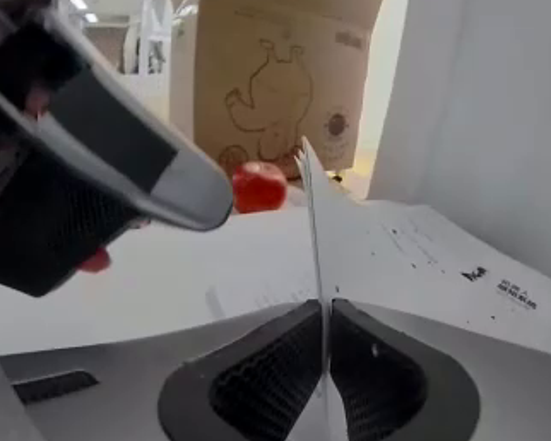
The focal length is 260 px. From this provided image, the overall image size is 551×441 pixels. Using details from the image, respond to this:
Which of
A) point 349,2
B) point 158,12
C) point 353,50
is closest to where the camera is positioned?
point 349,2

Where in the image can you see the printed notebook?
(488, 281)

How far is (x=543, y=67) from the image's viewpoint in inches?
6.54

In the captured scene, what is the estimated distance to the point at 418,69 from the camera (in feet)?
0.98

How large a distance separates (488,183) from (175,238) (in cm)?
38.0

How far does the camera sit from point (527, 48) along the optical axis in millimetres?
173

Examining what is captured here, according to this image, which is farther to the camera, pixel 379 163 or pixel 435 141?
pixel 379 163

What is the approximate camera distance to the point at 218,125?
1.202 feet

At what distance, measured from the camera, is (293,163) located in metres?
0.46

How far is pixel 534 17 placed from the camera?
0.490 feet

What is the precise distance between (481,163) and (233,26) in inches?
15.62

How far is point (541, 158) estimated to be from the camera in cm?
20.2

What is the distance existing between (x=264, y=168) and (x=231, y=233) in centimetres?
12.6

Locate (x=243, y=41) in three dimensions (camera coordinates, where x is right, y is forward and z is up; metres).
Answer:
(-0.055, 0.319, 0.252)

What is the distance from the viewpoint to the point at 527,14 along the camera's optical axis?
6.08 inches

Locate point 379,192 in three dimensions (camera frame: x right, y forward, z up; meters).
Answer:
(0.178, 0.419, 0.046)

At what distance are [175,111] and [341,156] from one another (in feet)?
1.12

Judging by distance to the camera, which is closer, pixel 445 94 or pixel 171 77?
pixel 445 94
